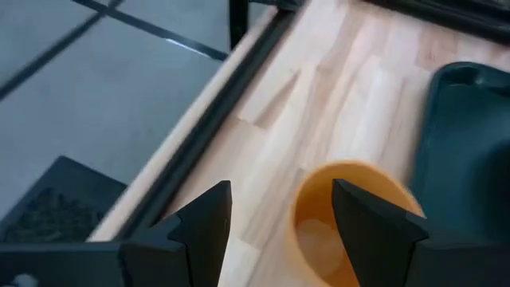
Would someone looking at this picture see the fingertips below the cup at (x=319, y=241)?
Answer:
No.
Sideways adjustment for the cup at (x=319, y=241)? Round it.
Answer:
It comes to 5cm right.
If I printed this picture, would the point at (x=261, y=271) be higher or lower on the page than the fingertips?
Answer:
The point at (x=261, y=271) is lower in the picture.
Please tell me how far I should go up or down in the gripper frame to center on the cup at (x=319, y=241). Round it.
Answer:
The gripper should go 10cm down.
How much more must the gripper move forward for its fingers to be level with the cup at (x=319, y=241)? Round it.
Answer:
That'd be 9cm.
